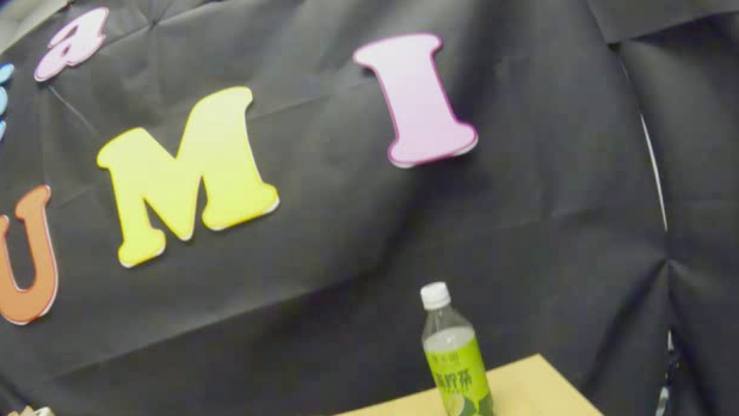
Q1. How much more remote from the camera is pixel <374, 151> than the table at pixel <530, 415> in millimetres? Answer in JSON.
A1. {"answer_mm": 324}

Q2. Tell me the distance between the camera and pixel <352, 91>. (in millimetres) Answer in JSON.
A2. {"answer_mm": 704}

Q3. What distance is pixel <732, 136> from the camera at in millimetres? Answer in JSON.
A3. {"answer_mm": 452}

